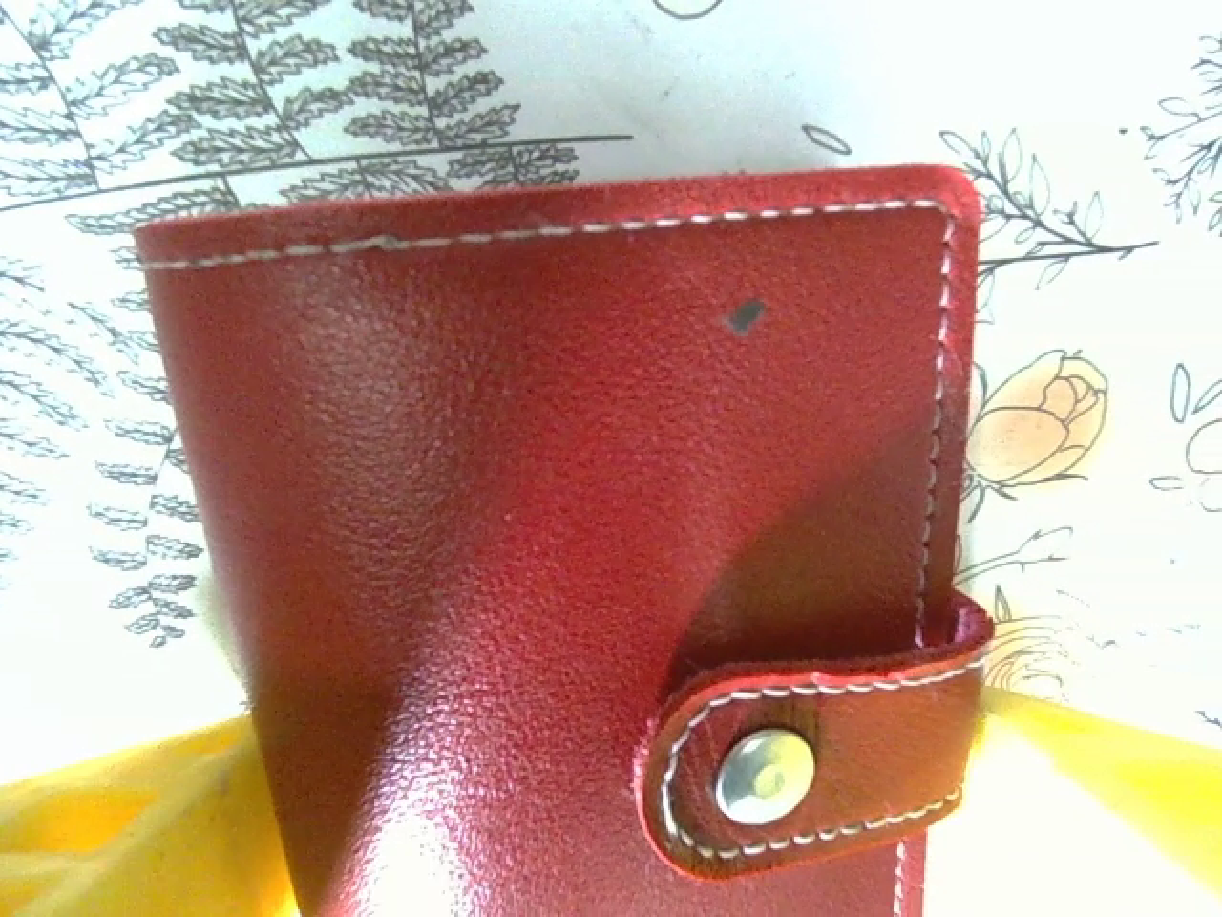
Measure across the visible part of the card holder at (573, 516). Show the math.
Physical span ~ 7.0 cm
Opposite edges: (213, 560), (958, 540)
Span in the image = sqrt((958 - 213)**2 + (560 - 540)**2) = 745 px
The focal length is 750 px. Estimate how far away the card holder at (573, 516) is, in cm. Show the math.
Distance = focal length * physical span / span in the image = 750 * 7.0 / 745 = 7.0 cm
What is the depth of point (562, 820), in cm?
7.3
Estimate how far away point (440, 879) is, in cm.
7.4
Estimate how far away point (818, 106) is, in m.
0.078
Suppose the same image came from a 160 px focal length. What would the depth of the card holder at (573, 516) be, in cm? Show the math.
Distance = focal length * physical span / span in the image = 160 * 7.0 / 745 = 1.5 cm
